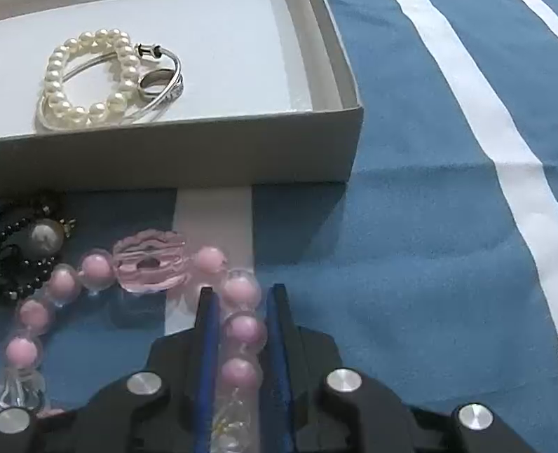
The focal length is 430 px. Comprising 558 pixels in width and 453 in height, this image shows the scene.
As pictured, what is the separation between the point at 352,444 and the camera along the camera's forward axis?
0.064 meters

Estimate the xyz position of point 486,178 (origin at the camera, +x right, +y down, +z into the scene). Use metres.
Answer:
(0.087, -0.019, 0.165)

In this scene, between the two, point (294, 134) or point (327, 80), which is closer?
point (294, 134)

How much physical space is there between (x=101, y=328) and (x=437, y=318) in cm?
10.6

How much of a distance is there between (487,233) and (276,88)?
113 millimetres

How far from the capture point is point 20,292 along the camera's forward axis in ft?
0.410

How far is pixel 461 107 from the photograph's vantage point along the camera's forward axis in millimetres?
192

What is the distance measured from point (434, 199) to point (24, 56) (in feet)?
0.788

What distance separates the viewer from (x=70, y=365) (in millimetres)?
117

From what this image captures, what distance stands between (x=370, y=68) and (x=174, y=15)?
12.3 centimetres

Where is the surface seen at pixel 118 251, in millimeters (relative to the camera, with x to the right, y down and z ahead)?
(-52, 8, 133)

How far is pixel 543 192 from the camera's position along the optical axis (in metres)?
0.161

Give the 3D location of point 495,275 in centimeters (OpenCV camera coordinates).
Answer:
(7.7, 1.8, 13.9)

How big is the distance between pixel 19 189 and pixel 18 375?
76mm

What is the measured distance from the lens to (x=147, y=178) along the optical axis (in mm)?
149

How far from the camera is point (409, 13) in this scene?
0.810 feet

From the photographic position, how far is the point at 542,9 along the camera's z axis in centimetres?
27.9

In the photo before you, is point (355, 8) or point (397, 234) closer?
point (397, 234)

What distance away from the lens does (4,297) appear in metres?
0.123

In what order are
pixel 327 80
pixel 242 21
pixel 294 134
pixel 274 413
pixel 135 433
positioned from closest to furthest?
pixel 135 433 < pixel 274 413 < pixel 294 134 < pixel 327 80 < pixel 242 21

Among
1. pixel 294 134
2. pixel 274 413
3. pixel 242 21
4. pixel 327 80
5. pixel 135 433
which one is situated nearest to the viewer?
pixel 135 433

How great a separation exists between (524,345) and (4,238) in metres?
0.185
